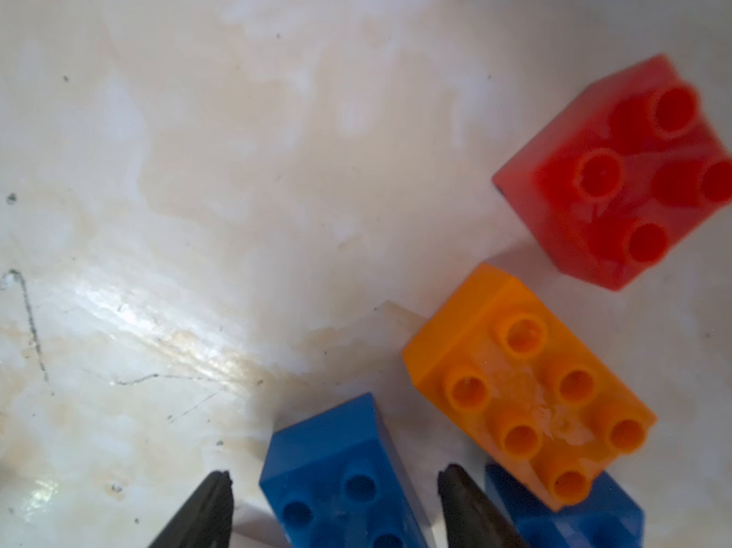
[request] If the dark blue brick at [353, 509] tows the orange brick at [532, 387] behind it, which way is the pair heading in the image, right or left?
[reply] left
[request] To keep the red brick at [615, 179] in the shot while discarding one half, right or left, which half goes?
[reply] left
[request] A person facing the same way as the camera: which side of the dark blue brick at [353, 509] is the orange brick at [532, 387] on for them, left or right?
[reply] right
